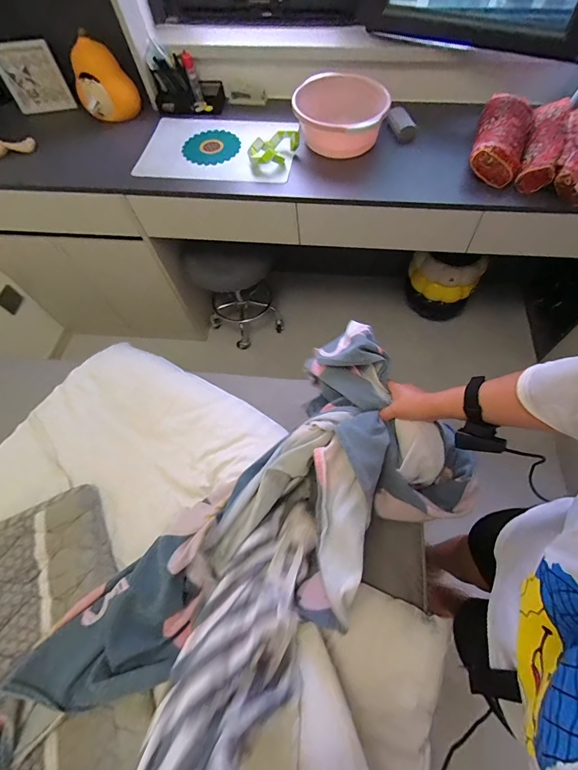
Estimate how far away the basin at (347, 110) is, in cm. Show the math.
Edge pixels: (291, 106), (390, 106)
True span ≈ 27.8 cm
Apparent span = 390 − 291 = 99 px
Focal length ≈ 360 px
Depth = focal length × true span ÷ apparent span = 360 × 27.8 ÷ 99 = 101.1 cm
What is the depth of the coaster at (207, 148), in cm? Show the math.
Edge pixels: (181, 149), (240, 146)
True span ≈ 17.7 cm
Apparent span = √((240 − 181)² + (149 − 146)²) = 59 px
Depth = focal length × true span ÷ apparent span = 360 × 17.7 ÷ 59 = 108.0 cm
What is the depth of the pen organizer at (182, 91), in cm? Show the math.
Edge pixels: (155, 84), (222, 84)
True span ≈ 20.8 cm
Apparent span = 222 − 155 = 67 px
Depth = focal length × true span ÷ apparent span = 360 × 20.8 ÷ 67 = 111.8 cm
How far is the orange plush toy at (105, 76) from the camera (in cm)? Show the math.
Edge pixels: (79, 30), (140, 113)
True span ≈ 30.1 cm
Apparent span = √((140 − 79)² + (113 − 30)²) = 103 px
Depth = focal length × true span ÷ apparent span = 360 × 30.1 ÷ 103 = 105.2 cm
